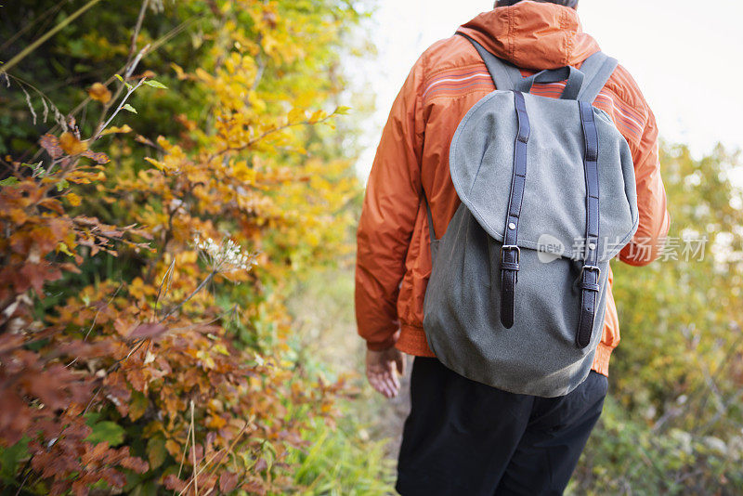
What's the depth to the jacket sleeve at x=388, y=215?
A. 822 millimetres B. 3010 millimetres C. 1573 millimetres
A.
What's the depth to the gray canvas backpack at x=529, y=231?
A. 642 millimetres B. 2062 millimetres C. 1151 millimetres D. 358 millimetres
A.
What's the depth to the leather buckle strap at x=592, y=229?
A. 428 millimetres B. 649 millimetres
B.
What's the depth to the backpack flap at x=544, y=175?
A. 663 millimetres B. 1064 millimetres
A.
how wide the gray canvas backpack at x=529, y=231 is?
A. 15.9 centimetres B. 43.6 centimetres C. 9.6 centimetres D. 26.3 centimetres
D.
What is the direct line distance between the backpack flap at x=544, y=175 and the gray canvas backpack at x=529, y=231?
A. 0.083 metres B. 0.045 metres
A.
